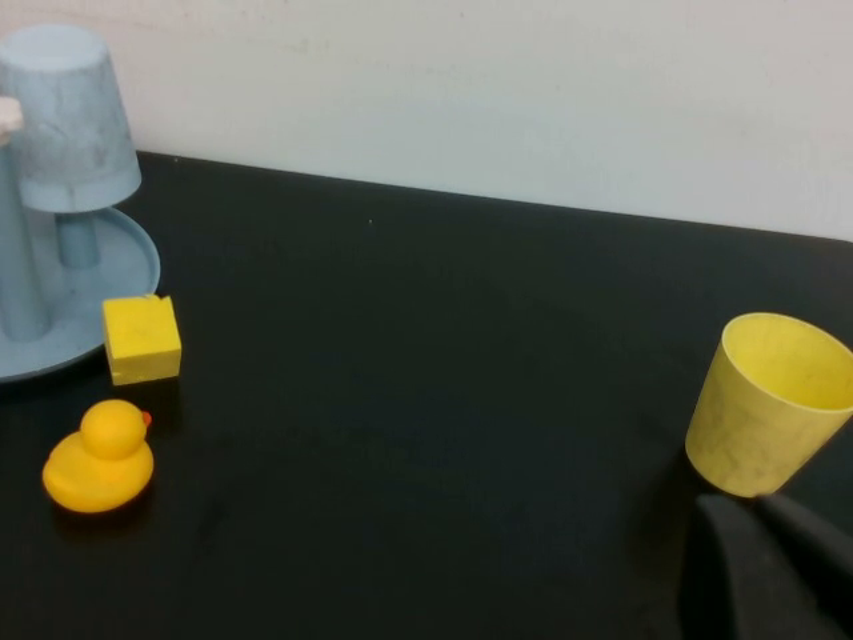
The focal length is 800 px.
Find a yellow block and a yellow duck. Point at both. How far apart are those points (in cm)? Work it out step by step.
Yellow block: pixel (140, 327), depth ~ 37.9 cm
Yellow duck: pixel (99, 467), depth ~ 32.8 cm
Difference across the image ~ 5.7 cm
Depth difference = 37.9 - 32.8 = 5.1 cm
Distance = sqrt(difference across the image**2 + depth difference**2) = sqrt(5.7**2 + 5.1**2) = 7.6 cm
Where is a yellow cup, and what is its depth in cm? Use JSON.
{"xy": [765, 370], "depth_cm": 41.0}
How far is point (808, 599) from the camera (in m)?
0.09
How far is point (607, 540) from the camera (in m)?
0.37
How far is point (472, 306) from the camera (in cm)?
48.1
